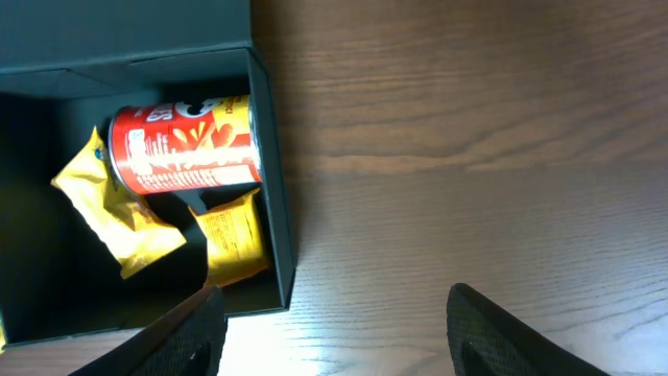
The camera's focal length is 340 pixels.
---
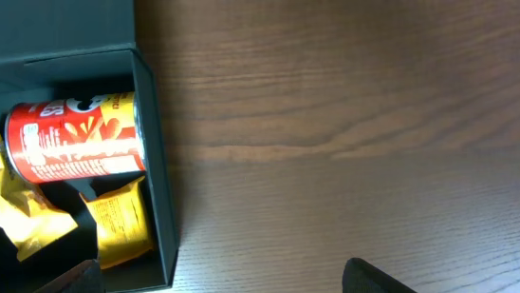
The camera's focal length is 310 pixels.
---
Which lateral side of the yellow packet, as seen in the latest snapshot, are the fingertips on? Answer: Right.
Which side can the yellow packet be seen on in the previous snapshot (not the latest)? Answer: Left.
